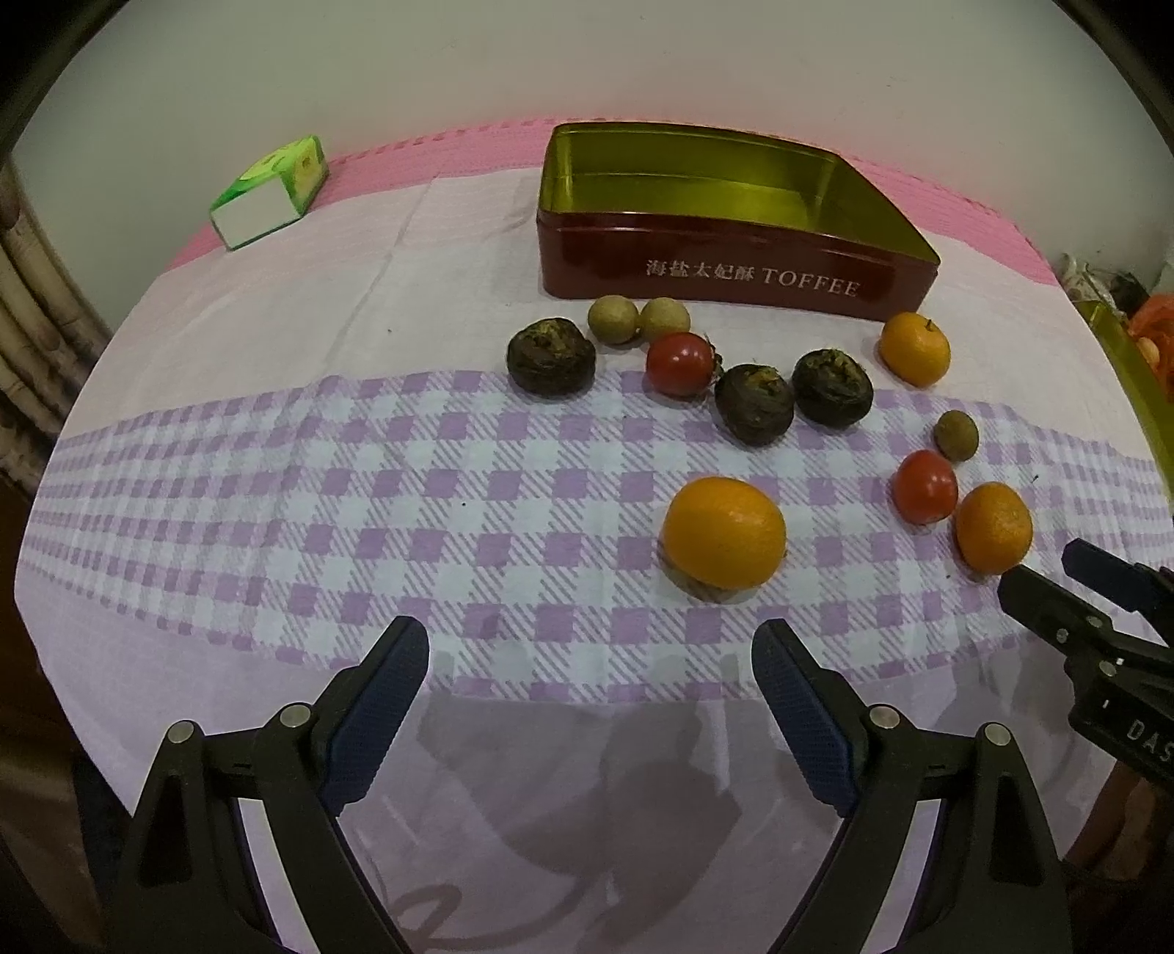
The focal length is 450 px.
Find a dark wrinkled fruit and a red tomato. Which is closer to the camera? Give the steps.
Dark wrinkled fruit: pixel (548, 356), depth ~ 17.9 cm
Red tomato: pixel (923, 481), depth ~ 14.6 cm
Comparison: 14.6 < 17.9
Closer: red tomato
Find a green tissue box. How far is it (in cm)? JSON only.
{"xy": [279, 187], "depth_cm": 27.4}
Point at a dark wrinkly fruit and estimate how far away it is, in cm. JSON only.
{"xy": [833, 389], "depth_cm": 16.8}
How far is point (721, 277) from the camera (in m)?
0.21
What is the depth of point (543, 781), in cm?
12.8
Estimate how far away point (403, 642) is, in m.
0.09
